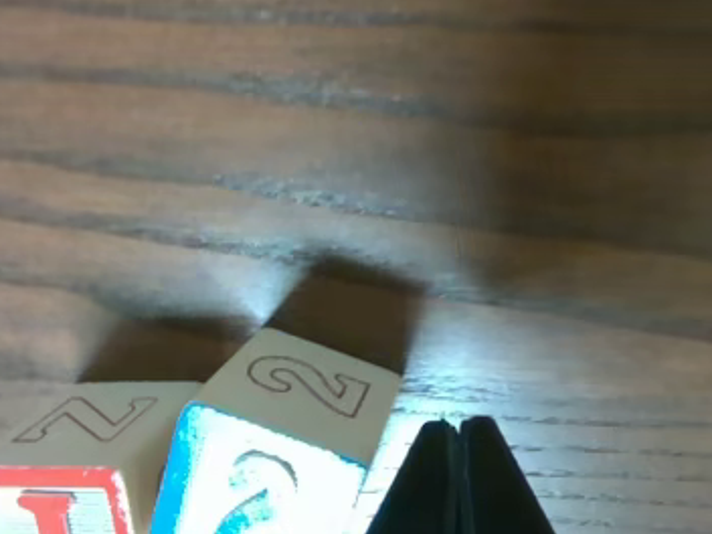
Estimate how far the spot at (316,492) lies from the spot at (63,350) in the physical scene. Answer in centimetres. A rough figure will do. Answer in a sentence.
Answer: Measured in 3D, the distance from the spot at (63,350) to the spot at (316,492) is 7 centimeters.
What depth does the camera see the spot at (316,492) at, in centimetres? A rough figure will do. Answer in a sentence.
Answer: The camera is separated from the spot at (316,492) by 10 centimeters.
Depth of the spot at (63,350) from the viewer, in centimetres? A rough figure will do. Answer in a sentence.
Answer: Relative to the camera, the spot at (63,350) sits at a depth of 14 centimeters.
What's the camera depth reading for the spot at (696,282), in centimetres? A rough figure will do. Tell me briefly.
Answer: The scene depth at the spot at (696,282) is 11 centimeters.
Estimate the distance from the camera to the spot at (702,146). Answer in centimetres. A rough figure will do. Tell me briefly.
Answer: The spot at (702,146) sits 10 centimeters from the camera.
Length of the straight line joining the spot at (696,282) and the spot at (371,247), in centimetres? A rough figure will do. Answer in a sentence.
Answer: A string stretched from the spot at (696,282) to the spot at (371,247) would measure 6 centimeters.
5 centimeters: is the spot at (666,181) farther than that from the camera?
Answer: yes
